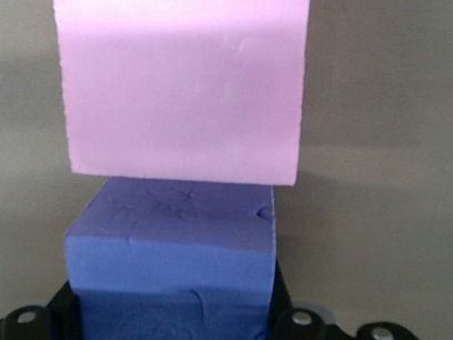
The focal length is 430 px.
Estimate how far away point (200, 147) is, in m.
0.112
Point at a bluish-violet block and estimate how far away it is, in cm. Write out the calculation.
Position in the image: (171, 260)
Endpoints: (70, 283), (272, 283)
Size in the image = 272 - 70 = 202 px
True size ≈ 5.7 cm
Distance from the camera = focal length · true size / size in the image = 430 · 5.7 / 202 = 12.1 cm
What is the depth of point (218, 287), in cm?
11.5
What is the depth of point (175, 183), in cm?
14.5
